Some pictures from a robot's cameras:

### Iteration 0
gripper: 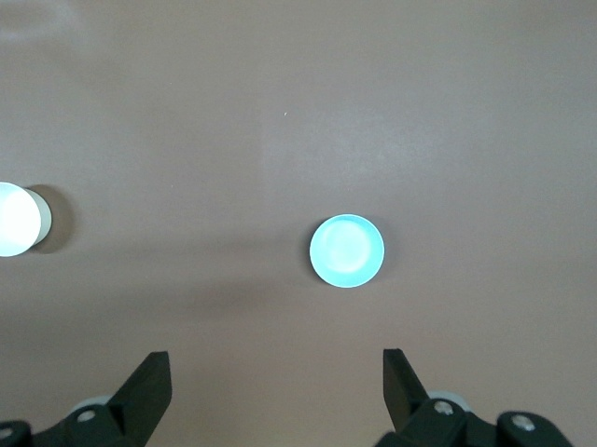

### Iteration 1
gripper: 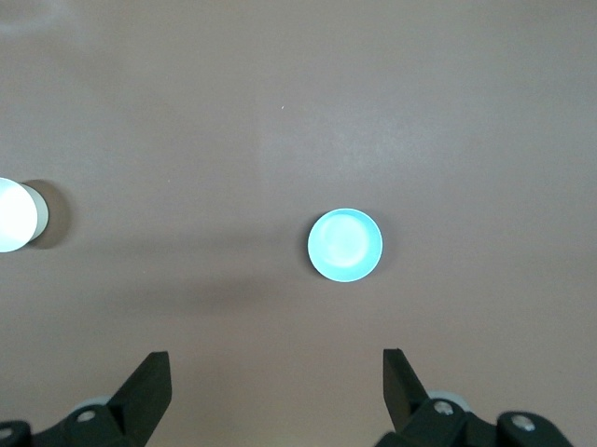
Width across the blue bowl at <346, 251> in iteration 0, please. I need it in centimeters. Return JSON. {"estimate_cm": 12}
